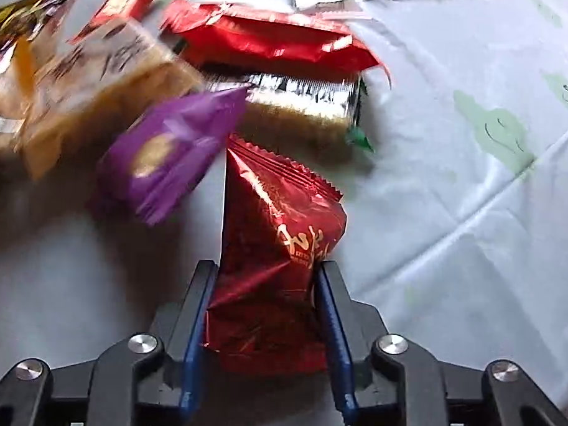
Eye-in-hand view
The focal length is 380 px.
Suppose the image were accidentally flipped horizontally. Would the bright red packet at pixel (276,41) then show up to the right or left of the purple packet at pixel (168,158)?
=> left
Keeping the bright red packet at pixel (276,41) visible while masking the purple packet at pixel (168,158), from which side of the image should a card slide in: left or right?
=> left
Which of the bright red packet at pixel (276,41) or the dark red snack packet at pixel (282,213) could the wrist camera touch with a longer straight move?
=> the bright red packet
